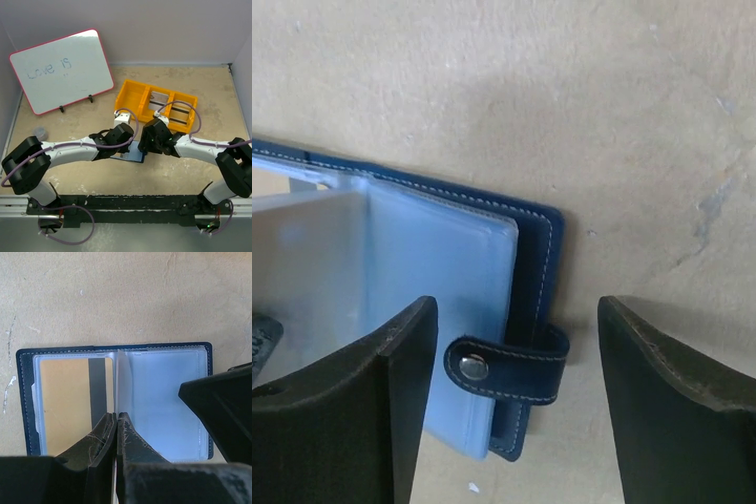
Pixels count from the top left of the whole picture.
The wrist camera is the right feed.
the upright pale inner pocket leaf at pixel [279, 263] depth (from camera) (millimetres)	153
estimated depth of the spot at [370, 182] (millimetres)	169
the upright pale inner pocket leaf at pixel [279, 263] → the spot at [370, 182] length (millimetres)	41
camera depth of the spot at [404, 271] (millimetres)	172
